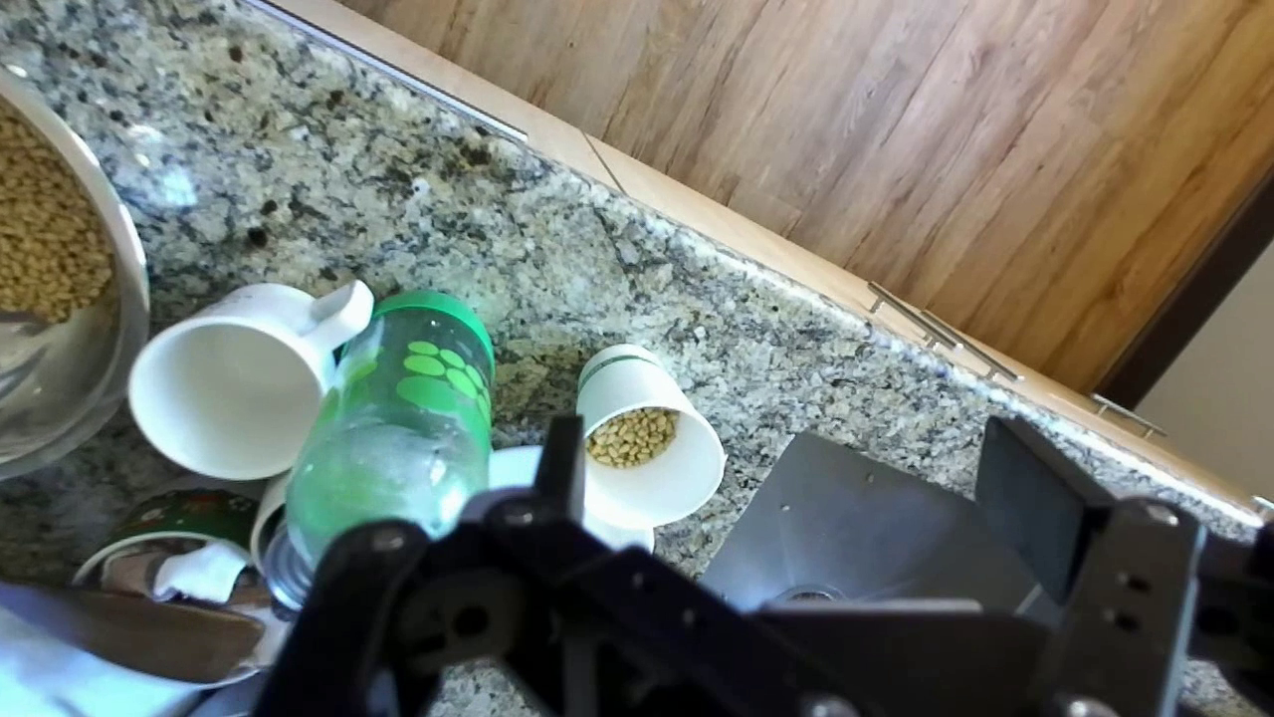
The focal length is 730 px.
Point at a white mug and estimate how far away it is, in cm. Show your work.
Location: (232, 374)
Endpoints: (185, 467), (282, 285)
Size in the image = √((282 - 185)² + (467 - 285)²) = 206 px
Real size ≈ 11.3 cm
Depth = focal length · real size / size in the image = 730 · 11.3 / 206 = 40.0 cm
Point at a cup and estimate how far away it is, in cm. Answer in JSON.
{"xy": [643, 496], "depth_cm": 46.5}
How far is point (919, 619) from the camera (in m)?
0.094
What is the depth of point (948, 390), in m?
0.575
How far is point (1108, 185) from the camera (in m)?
1.547
